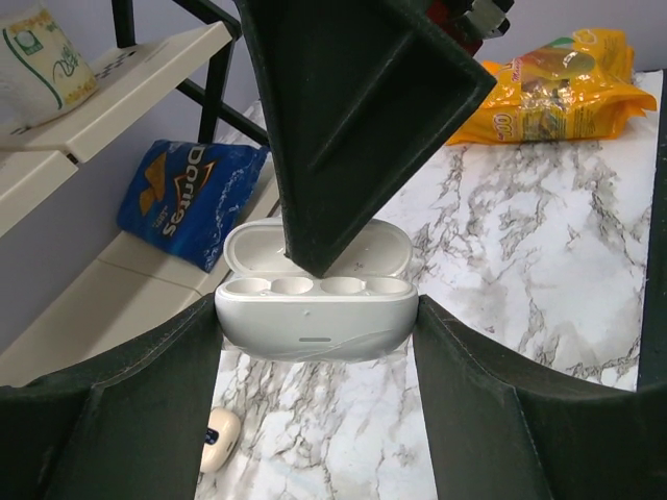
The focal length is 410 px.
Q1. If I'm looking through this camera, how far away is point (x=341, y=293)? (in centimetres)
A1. About 12.9cm.

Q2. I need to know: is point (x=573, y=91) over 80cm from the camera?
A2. No

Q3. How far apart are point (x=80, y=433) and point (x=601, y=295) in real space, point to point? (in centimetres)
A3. They're about 38.9cm apart.

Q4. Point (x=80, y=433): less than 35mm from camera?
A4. No

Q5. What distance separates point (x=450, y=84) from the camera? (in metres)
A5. The depth is 0.107m.

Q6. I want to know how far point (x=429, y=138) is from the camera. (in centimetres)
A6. Somewhere near 11.2cm.

